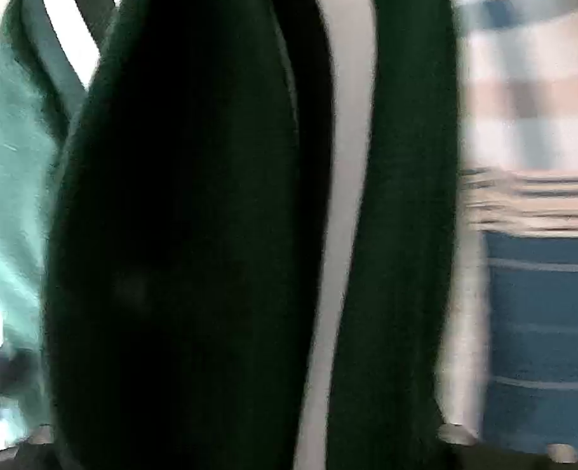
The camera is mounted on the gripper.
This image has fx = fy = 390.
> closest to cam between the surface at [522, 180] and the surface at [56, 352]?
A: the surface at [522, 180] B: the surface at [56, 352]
B
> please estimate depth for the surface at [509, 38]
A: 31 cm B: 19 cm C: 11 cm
B
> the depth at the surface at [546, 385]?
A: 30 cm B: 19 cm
B
